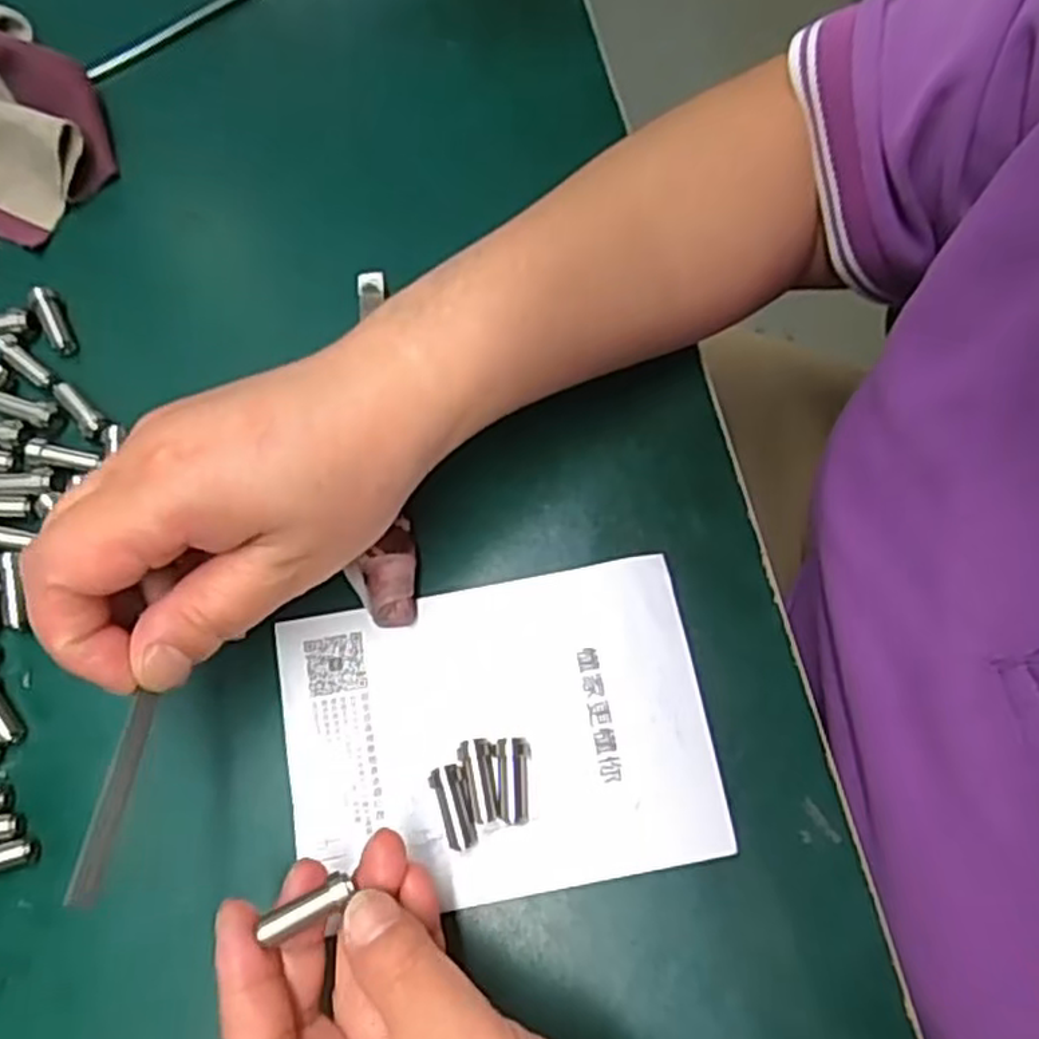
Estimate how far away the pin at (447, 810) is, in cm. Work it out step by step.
Edge pixels: (441, 769), (466, 849)
True span ≈ 2.8 cm
Span in pixels = √((466 − 441)² + (849 − 769)²) = 84 px
Focal length ≈ 850 px
Depth = focal length × true span / span in pixels = 850 × 2.8 / 84 = 28.3 cm
